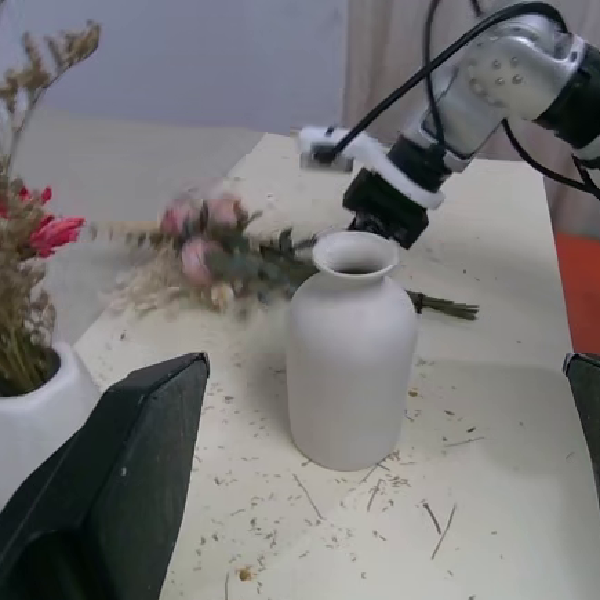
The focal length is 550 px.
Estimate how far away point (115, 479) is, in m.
0.07
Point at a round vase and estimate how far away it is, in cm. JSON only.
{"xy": [349, 351], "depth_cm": 27.9}
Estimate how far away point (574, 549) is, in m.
0.30
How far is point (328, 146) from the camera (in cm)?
39.0
